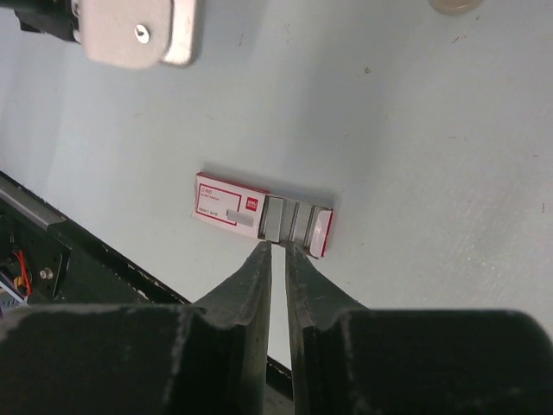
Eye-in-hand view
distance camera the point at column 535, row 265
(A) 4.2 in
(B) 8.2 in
(B) 8.2 in
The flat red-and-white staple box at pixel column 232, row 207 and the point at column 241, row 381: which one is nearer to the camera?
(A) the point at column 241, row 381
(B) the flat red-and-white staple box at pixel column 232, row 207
(A) the point at column 241, row 381
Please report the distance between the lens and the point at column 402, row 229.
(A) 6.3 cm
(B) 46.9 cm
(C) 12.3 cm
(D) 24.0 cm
(D) 24.0 cm
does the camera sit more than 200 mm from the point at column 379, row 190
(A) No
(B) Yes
(B) Yes
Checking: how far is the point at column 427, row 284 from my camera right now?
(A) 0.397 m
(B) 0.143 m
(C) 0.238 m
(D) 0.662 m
(C) 0.238 m
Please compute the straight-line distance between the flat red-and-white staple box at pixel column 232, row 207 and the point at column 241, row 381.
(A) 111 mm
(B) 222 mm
(B) 222 mm
